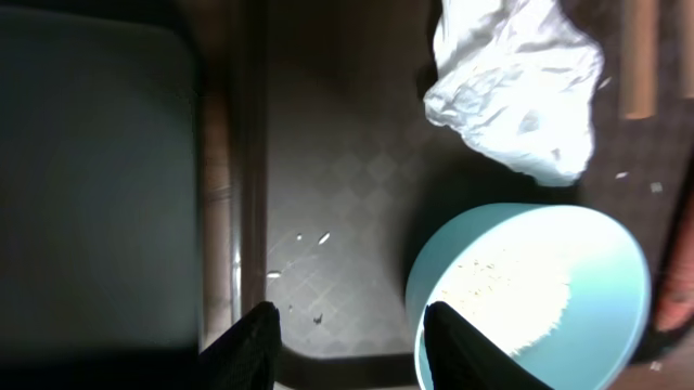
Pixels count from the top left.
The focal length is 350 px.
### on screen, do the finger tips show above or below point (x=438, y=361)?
Above.

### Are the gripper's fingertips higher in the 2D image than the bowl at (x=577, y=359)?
Yes.

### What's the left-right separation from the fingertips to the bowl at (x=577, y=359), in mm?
Right 121 millimeters.

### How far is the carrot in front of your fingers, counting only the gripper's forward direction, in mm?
Approx. 99 millimeters.

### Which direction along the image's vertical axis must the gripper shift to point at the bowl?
Down.

